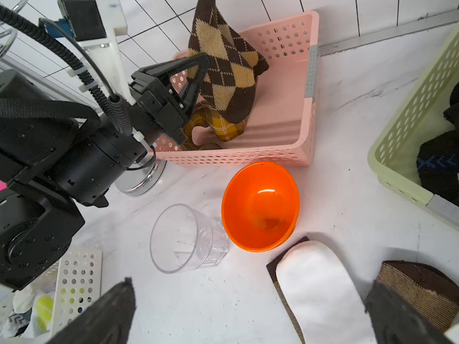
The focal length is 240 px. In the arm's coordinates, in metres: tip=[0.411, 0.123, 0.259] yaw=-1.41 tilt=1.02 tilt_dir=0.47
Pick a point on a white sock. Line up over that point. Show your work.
White sock: pixel (319, 291)
Spot straight below the gripper: (340, 296)
Gap right in the picture: about -0.025 m
Gap up in the picture: about 0.005 m
Picture right, in the arm's axes = (cos(yaw), sin(yaw)) = (cos(-1.41), sin(-1.41)) = (0.160, -0.987)
Picture up, in the arm's axes = (-sin(yaw), cos(yaw)) = (0.987, 0.160)
Move = gap right * picture right + gap up * picture up = -0.025 * (0.160, -0.987) + 0.005 * (0.987, 0.160) = (0.001, 0.025) m
Target = tip + move = (0.411, 0.123) + (0.001, 0.025) = (0.412, 0.148) m
Length of the move = sqrt(0.001^2 + 0.025^2) = 0.025 m
Lined up to begin with (within 0.02 m)? 0.025 >= 0.02, so no
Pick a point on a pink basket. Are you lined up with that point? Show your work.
Pink basket: pixel (276, 138)
Spot straight below the gripper: (340, 296)
Gap right in the picture: about -0.068 m
Gap up in the picture: about 0.219 m
Picture right, in the arm's axes = (cos(yaw), sin(yaw)) = (cos(-1.41), sin(-1.41)) = (0.160, -0.987)
Picture up, in the arm's axes = (-sin(yaw), cos(yaw)) = (0.987, 0.160)
Move = gap right * picture right + gap up * picture up = -0.068 * (0.160, -0.987) + 0.219 * (0.987, 0.160) = (0.205, 0.102) m
Target = tip + move = (0.411, 0.123) + (0.205, 0.102) = (0.616, 0.225) m
Length of the move = sqrt(0.205^2 + 0.102^2) = 0.229 m
Lined up (within 0.02 m)? 0.229 >= 0.02, so no
